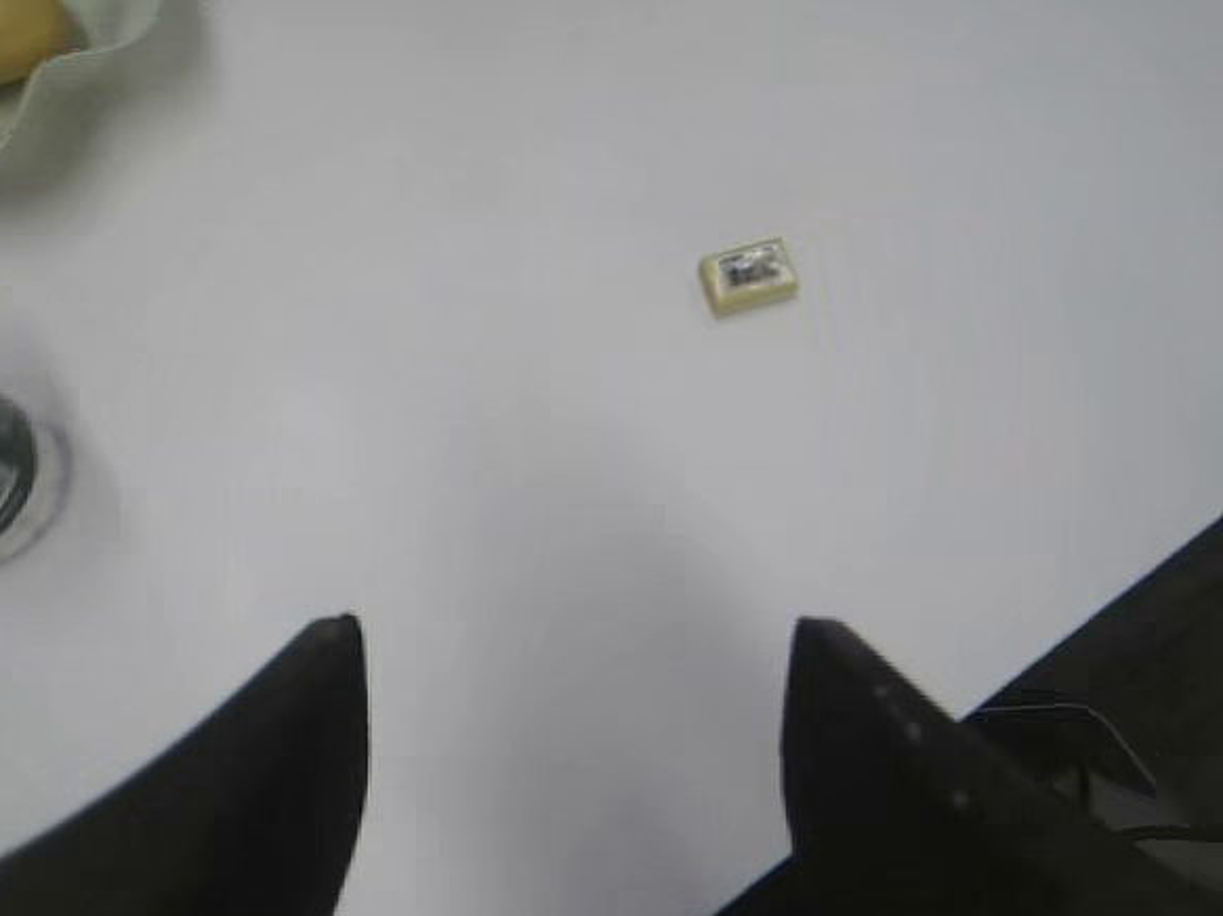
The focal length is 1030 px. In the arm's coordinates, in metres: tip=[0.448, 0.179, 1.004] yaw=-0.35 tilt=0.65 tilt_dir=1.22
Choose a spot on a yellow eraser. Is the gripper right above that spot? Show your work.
Yellow eraser: at (749, 276)
Where the gripper would land: (555, 715)
Offset right in the image: about 0.069 m
Offset up in the image: about 0.155 m
Image right, in the arm's axes = (cos(yaw), sin(yaw)) = (cos(-0.35), sin(-0.35)) = (0.939, -0.343)
Image up, in the arm's axes = (-sin(yaw), cos(yaw)) = (0.343, 0.939)
Move = offset right * image right + offset up * image up = 0.069 * (0.939, -0.343) + 0.155 * (0.343, 0.939) = (0.118, 0.122) m
New position = tip + move = (0.448, 0.179) + (0.118, 0.122) = (0.566, 0.301) m
Distance to move = sqrt(0.118^2 + 0.122^2) = 0.170 m
Lined up (within 0.02 m)? 0.170 >= 0.02, so no
